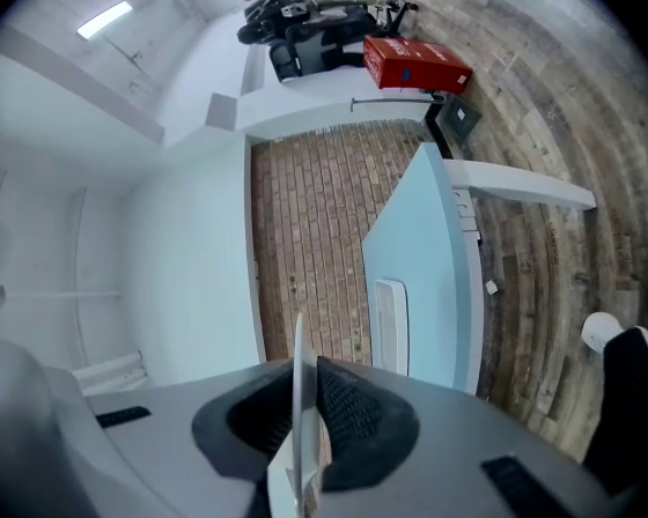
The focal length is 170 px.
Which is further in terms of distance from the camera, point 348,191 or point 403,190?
point 348,191

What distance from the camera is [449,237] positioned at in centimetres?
21.5

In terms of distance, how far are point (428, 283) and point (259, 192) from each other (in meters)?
1.196

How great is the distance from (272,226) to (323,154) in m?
0.612

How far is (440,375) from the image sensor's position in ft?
0.758

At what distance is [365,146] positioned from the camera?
43.30 inches

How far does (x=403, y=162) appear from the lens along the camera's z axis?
1.056 m

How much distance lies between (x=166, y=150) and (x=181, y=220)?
0.597m

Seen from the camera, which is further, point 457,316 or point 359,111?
point 359,111

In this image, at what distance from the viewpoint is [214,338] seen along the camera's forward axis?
3.108ft

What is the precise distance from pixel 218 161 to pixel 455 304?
152.6 cm

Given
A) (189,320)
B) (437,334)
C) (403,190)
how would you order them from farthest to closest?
(189,320), (403,190), (437,334)

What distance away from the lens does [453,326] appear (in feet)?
0.691

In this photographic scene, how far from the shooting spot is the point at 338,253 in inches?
41.32

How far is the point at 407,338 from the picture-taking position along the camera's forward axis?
380 mm

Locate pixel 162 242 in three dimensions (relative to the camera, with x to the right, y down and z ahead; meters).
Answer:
(-1.285, -0.158, 1.080)

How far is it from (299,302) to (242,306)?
346mm

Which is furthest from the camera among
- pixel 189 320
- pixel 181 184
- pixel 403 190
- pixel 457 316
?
pixel 181 184

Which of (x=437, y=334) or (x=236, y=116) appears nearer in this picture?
(x=437, y=334)

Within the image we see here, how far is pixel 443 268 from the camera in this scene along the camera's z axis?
0.775 feet

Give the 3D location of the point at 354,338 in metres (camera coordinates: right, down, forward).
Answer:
(0.190, 0.476, 0.987)

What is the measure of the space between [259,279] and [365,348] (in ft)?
2.625

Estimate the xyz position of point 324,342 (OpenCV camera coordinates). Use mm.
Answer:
(8, 516, 1004)
